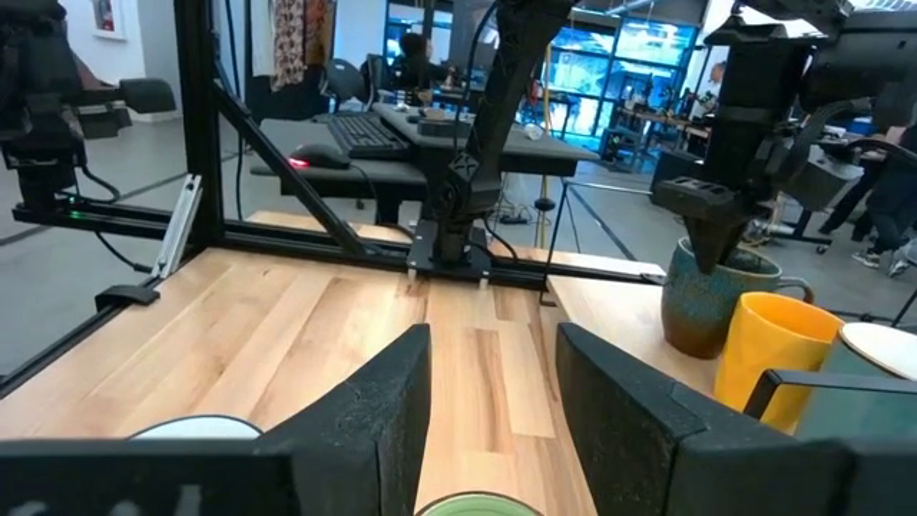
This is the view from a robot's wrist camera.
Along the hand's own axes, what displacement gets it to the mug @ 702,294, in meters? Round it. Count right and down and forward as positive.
+0.24, +0.14, +0.34
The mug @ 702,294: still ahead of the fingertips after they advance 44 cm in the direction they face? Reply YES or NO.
NO
